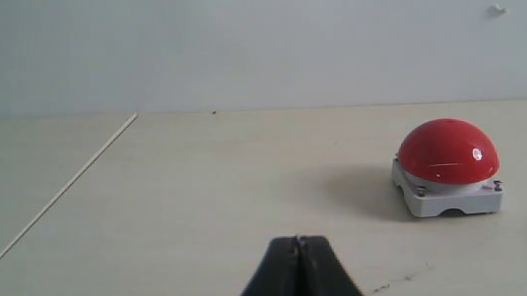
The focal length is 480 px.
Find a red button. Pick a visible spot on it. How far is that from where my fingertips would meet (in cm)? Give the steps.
Where the fingertips would meet: pixel (299, 272), depth ≈ 12.0 cm
Red button: pixel (444, 150), depth ≈ 44.4 cm
Ahead = object depth - fingertip depth = 44.4 - 12.0 = 32.4 cm
Right of the fingertips ≈ 13.7 cm
Down from the fingertips ≈ -2.5 cm
Distance = √(ahead² + right² + down²) = √(32.4² + 13.7² + (-2.5)²) = 35.3 cm
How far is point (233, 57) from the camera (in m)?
0.689
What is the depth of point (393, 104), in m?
0.698
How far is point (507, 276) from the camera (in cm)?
38.3
